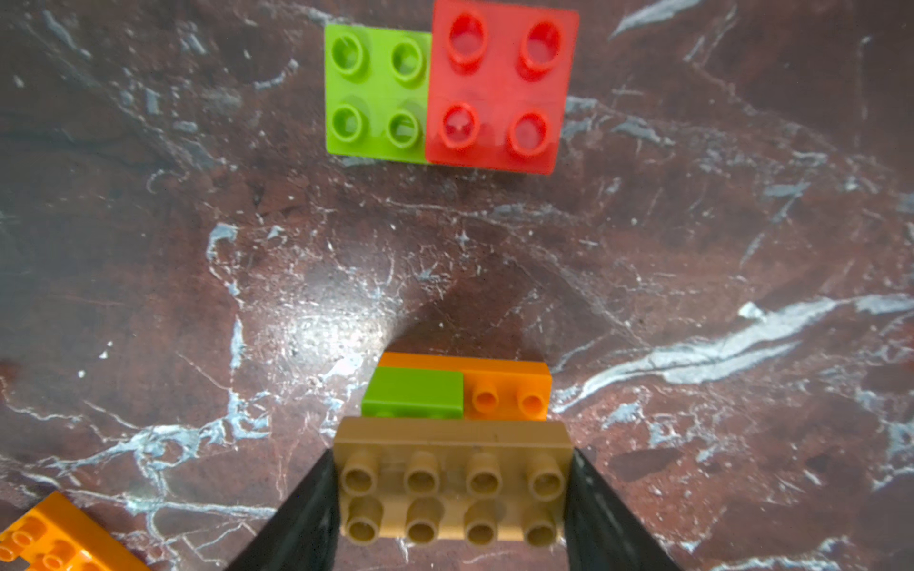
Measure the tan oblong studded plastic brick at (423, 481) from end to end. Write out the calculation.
Real size: about 5.8 cm
Endpoints: (340, 480), (566, 484)
Apparent size = sqrt((566 - 340)^2 + (484 - 480)^2) = 226 px
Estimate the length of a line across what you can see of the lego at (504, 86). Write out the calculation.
Real size: about 3.1 cm
Endpoints: (430, 79), (567, 93)
Apparent size = sqrt((567 - 430)^2 + (93 - 79)^2) = 138 px
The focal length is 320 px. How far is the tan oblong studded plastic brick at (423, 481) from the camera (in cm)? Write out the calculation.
Distance from the camera = focal length * real size / apparent size = 320 * 5.8 / 226 = 8.2 cm
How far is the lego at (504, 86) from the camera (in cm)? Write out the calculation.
Distance from the camera = focal length * real size / apparent size = 320 * 3.1 / 138 = 7.2 cm
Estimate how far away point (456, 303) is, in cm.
11.9
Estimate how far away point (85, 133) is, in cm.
10.8
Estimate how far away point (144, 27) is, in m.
0.10
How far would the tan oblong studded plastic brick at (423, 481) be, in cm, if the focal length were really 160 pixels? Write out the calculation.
Distance from the camera = focal length * real size / apparent size = 160 * 5.8 / 226 = 4.1 cm
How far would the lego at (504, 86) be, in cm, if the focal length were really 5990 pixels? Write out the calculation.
Distance from the camera = focal length * real size / apparent size = 5990 * 3.1 / 138 = 134.6 cm
